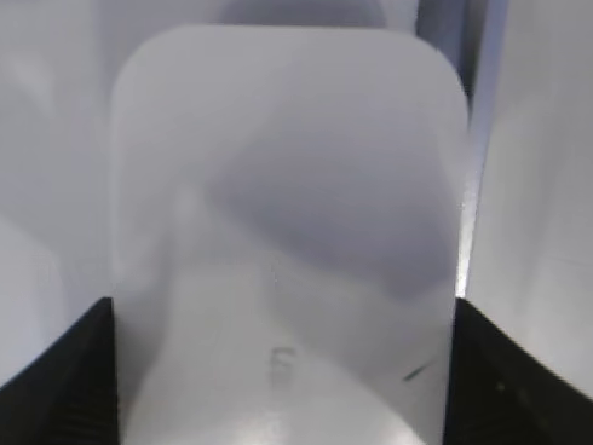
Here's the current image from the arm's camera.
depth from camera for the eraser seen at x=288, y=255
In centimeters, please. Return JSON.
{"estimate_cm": 10.5}
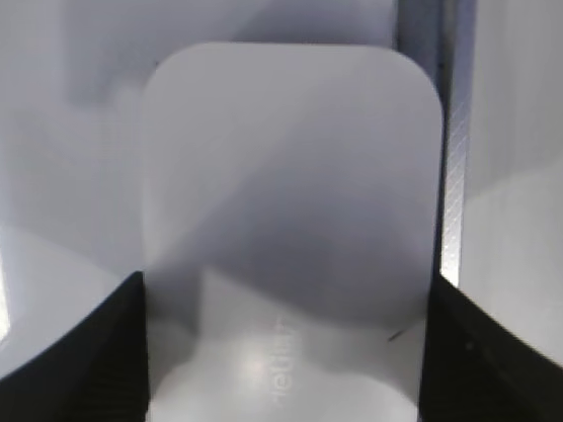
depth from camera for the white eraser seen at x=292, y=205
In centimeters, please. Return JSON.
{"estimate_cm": 10.4}
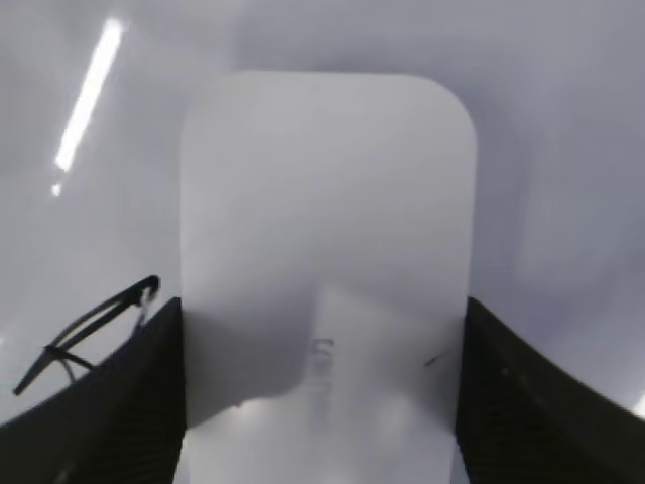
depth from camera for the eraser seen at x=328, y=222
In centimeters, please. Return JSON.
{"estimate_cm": 10.4}
